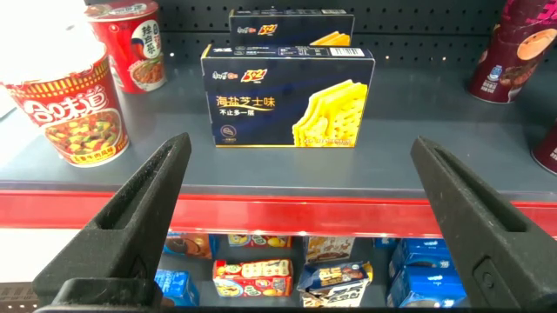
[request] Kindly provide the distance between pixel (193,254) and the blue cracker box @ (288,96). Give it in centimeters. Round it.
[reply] Approximately 50 cm.
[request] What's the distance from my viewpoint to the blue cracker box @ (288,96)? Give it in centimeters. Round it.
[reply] Approximately 28 cm.
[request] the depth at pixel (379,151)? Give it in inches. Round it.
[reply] Approximately 12 in.
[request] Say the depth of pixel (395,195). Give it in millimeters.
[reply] Approximately 267 mm.
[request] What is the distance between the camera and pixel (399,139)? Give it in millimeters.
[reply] Approximately 327 mm.
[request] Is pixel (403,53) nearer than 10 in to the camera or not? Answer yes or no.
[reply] No.
